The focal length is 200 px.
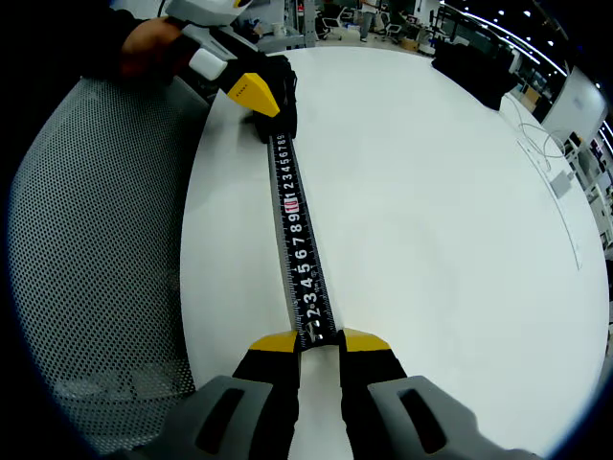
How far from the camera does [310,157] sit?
0.188m

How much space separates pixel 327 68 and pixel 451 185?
31.9 centimetres

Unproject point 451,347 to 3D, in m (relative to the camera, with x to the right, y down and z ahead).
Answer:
(0.106, 0.087, 0.113)

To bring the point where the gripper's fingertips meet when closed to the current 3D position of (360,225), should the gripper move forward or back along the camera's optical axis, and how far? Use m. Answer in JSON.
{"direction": "forward", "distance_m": 0.031}

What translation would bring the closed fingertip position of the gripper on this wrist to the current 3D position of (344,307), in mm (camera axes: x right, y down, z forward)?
(17, -13, 7)

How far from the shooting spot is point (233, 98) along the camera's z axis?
138 millimetres

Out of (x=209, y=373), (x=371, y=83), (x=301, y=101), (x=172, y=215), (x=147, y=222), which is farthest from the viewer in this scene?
(x=371, y=83)

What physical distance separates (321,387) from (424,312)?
0.091 metres

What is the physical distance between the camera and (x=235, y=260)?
5.87 inches

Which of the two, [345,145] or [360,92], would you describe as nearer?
[345,145]

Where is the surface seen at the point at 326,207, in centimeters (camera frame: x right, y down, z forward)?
(1.0, -2.3, 16.5)

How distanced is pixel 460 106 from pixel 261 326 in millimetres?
454

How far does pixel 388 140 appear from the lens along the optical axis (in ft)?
0.648

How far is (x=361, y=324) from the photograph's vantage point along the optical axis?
0.417ft

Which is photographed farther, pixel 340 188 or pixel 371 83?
pixel 371 83

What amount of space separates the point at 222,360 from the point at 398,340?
128mm

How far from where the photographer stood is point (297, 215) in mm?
154

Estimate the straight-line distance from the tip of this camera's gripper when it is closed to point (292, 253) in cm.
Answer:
5.5

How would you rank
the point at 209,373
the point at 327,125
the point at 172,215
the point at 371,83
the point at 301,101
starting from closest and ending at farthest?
the point at 209,373
the point at 172,215
the point at 327,125
the point at 301,101
the point at 371,83

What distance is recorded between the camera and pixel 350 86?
0.255 metres

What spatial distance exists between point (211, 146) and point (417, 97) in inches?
12.70

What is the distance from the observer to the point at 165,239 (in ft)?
0.536

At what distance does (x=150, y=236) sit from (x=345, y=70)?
0.405m

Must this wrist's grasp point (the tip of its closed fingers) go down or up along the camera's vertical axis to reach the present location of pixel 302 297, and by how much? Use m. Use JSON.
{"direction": "up", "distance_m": 0.022}

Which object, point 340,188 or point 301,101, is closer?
point 340,188

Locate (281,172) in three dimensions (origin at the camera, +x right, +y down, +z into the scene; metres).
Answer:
(-0.029, -0.055, 0.171)

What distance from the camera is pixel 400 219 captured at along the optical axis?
6.21 inches
